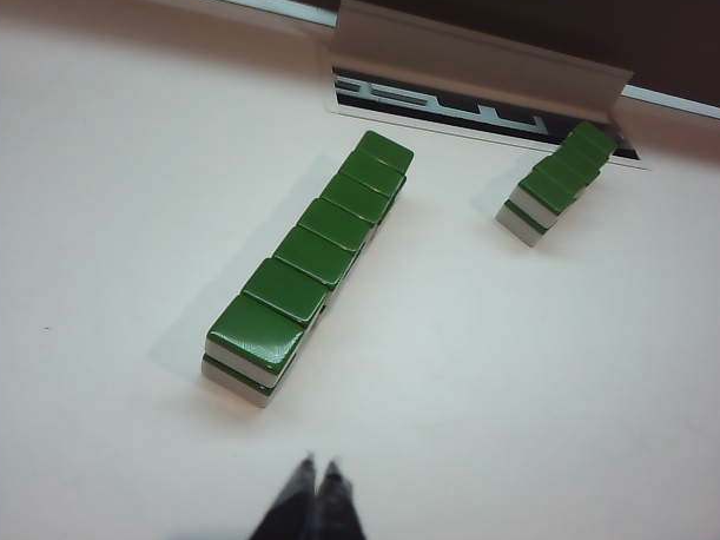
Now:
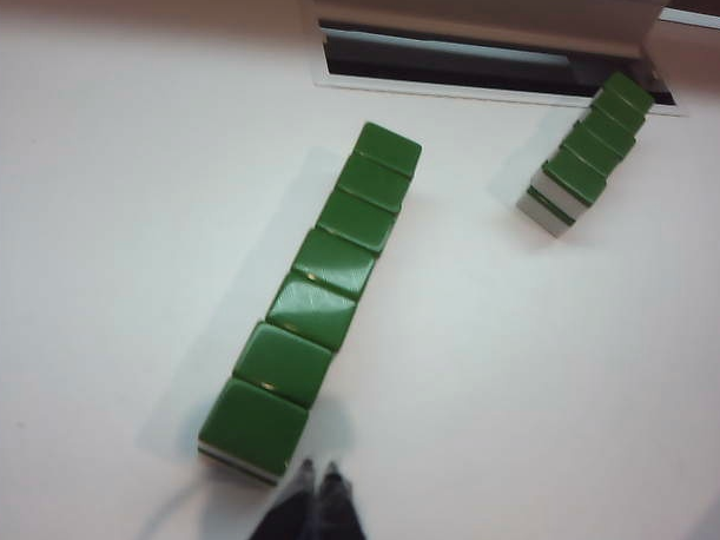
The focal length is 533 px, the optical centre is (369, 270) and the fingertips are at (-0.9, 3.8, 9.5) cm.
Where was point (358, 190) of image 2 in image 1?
[357, 176]
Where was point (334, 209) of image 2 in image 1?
[334, 186]
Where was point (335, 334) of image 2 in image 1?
[331, 273]
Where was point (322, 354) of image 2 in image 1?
[318, 287]
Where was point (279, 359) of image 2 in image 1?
[281, 285]
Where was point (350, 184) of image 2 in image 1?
[350, 170]
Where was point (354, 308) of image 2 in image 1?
[348, 260]
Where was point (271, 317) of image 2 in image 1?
[276, 255]
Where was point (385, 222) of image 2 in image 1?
[381, 203]
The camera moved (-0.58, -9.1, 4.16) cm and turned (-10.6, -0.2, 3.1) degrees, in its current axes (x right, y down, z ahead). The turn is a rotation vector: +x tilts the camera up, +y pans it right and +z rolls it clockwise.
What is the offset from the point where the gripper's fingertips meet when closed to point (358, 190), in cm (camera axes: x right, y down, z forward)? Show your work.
Same point in image 1: (357, 176)
Lens distortion: small
Without the rotation = (357, 176) rotated by (10.6, 0.2, -3.1) degrees = (350, 71)
Parallax in y = 71 - 190 = -119 px
Pixels from centre = 71 - 270 = -199 px
Depth = (focal length · move down - pixels from centre · move ahead) / parallax = (533 · (-9.1) - (-199) · 4.16) / (-119) = (-4850.3 - (-827.84)) / (-119) = -4022.46 / (-119) = 33.8 cm
Right of the camera = (x - centre x) · depth / focal length = (358 - 369) · 33.8 / 533 = -0.7 cm
Down from the camera = (y - centre y) · depth / focal length = (190 - 270) · 33.8 / 533 = -5.1 cm
From the fingertips = (right, down, depth) - fingertips = (-0.7, -5.1, 33.8) - (-0.9, 3.8, 9.5) = (0.2, -8.9, 24.3) cm
Between the fingers? no
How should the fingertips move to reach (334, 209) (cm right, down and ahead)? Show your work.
Same point in image 1: (334, 186)
Lens distortion: small
Without the rotation = (334, 186) rotated by (10.6, 0.2, -3.1) degrees = (327, 83)
Parallax in y = 83 - 209 = -126 px
Pixels from centre = 83 - 270 = -187 px
Depth = (focal length · move down - pixels from centre · move ahead) / parallax = (533 · (-9.1) - (-187) · 4.16) / (-126) = (-4850.3 - (-777.92)) / (-126) = -4072.38 / (-126) = 32.3 cm
Right of the camera = (x - centre x) · depth / focal length = (334 - 369) · 32.3 / 533 = -2.1 cm
Down from the camera = (y - centre y) · depth / focal length = (209 - 270) · 32.3 / 533 = -3.7 cm
From the fingertips = (right, down, depth) - fingertips = (-2.1, -3.7, 32.3) - (-0.9, 3.8, 9.5) = (-1.2, -7.5, 22.8) cm
Between the fingers? no
